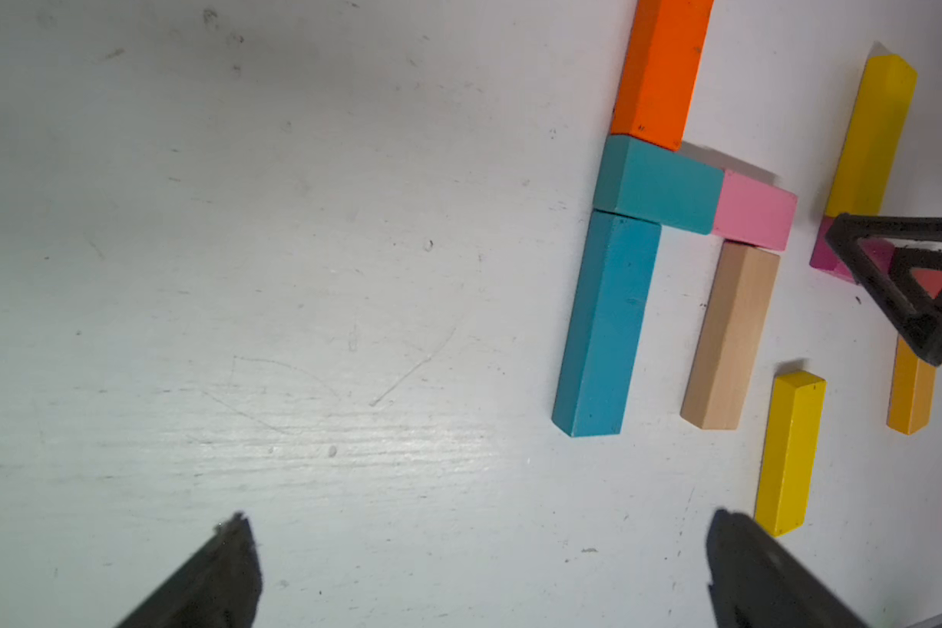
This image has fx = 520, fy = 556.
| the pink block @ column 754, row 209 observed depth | 0.250 meters |
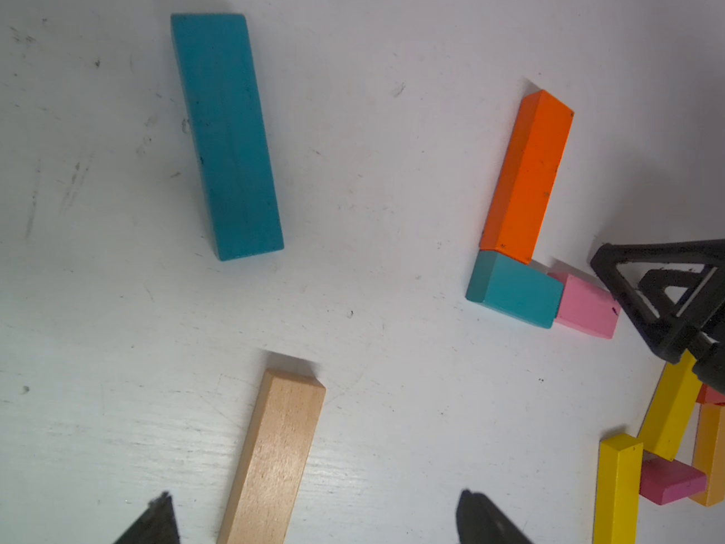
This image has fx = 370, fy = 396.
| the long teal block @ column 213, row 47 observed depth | 0.147 meters |
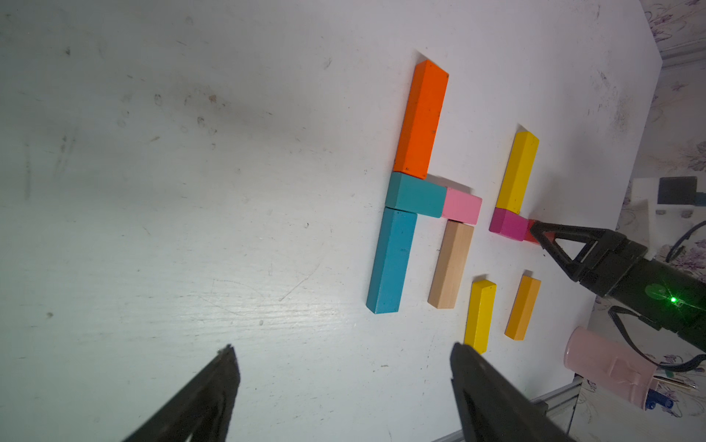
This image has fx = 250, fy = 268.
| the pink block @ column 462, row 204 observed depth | 0.256 meters |
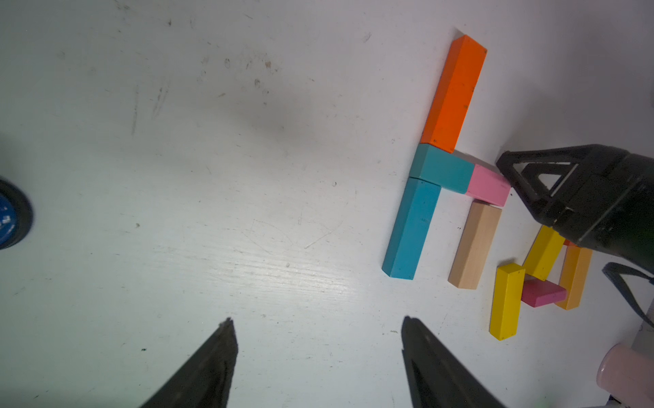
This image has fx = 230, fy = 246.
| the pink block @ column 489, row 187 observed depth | 0.234 meters |
